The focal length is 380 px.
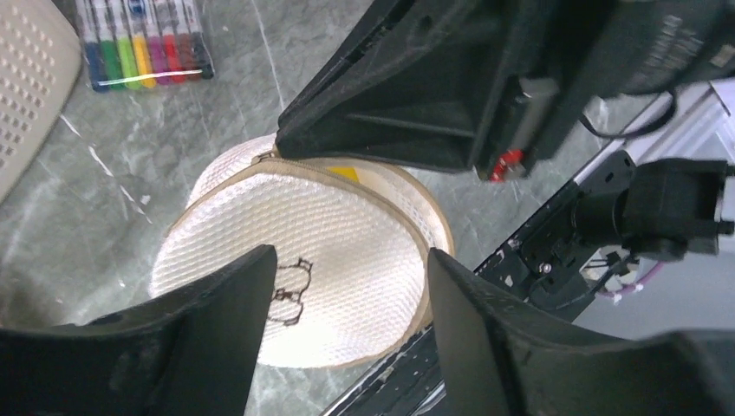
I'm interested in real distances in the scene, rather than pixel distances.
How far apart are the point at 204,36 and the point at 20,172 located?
188 mm

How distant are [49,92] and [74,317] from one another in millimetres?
182

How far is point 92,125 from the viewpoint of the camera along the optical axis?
1.058 feet

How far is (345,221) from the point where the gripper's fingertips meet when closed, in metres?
0.027

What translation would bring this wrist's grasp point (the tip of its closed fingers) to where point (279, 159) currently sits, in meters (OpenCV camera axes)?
(-0.032, -0.039, 0.013)

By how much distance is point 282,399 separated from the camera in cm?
34.5

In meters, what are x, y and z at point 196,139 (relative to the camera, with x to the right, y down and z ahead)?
(-0.157, -0.066, 0.343)

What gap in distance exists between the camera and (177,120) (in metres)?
0.340

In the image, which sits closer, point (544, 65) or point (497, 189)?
point (544, 65)

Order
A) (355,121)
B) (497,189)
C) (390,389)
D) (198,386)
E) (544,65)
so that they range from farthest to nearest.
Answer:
(497,189) > (390,389) > (355,121) > (544,65) > (198,386)

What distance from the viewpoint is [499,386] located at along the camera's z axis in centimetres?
7.0

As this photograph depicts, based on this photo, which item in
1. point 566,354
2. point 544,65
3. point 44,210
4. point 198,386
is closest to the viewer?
point 566,354

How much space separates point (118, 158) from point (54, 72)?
0.250ft

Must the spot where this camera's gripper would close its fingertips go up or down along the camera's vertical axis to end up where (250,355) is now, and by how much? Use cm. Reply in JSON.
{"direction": "down", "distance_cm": 2.9}

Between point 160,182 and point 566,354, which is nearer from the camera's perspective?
point 566,354

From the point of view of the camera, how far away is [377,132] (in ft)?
0.492

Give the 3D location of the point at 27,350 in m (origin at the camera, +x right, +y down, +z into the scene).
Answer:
(-0.039, 0.016, 0.043)

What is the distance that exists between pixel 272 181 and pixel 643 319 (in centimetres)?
50.1

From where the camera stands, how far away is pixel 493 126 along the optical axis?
0.418 ft

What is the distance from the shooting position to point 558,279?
42.2 centimetres

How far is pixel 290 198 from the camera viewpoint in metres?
0.165

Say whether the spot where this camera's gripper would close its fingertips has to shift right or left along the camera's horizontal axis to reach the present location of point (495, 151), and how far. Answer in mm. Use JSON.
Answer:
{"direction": "right", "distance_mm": 52}

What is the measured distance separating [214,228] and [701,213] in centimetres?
36.2

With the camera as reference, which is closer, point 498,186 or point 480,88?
point 480,88

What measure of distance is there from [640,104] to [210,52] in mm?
522

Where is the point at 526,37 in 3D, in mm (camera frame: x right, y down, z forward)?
(42, -46, 98)

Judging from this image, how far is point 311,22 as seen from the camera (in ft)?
1.245
